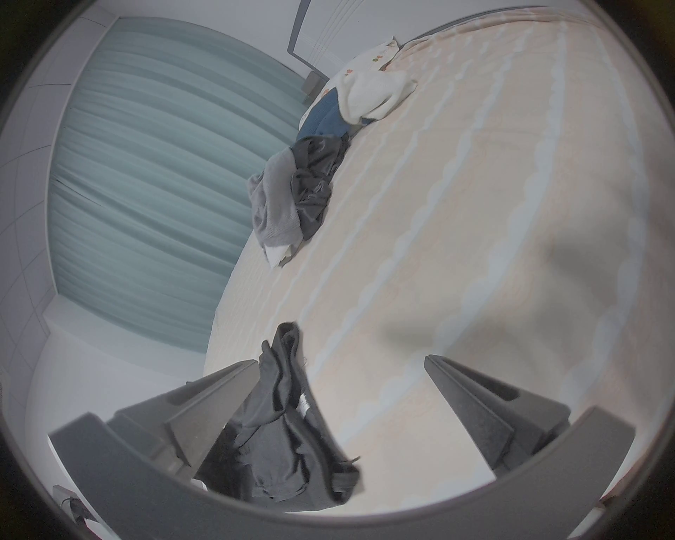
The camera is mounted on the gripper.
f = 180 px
The spot at pixel 189,338 appears at a camera distance of 190 cm.
The depth of the spot at pixel 335,379 is 16 cm.
Looking through the camera, the spot at pixel 220,269 is about 161 cm away.
In the comparison between the spot at pixel 234,203 and the spot at pixel 256,117, the closer to the camera is the spot at pixel 256,117.
From the look of it, the spot at pixel 430,156 is 16 cm from the camera.
In camera coordinates, the spot at pixel 360,133 has a depth of 34 cm.
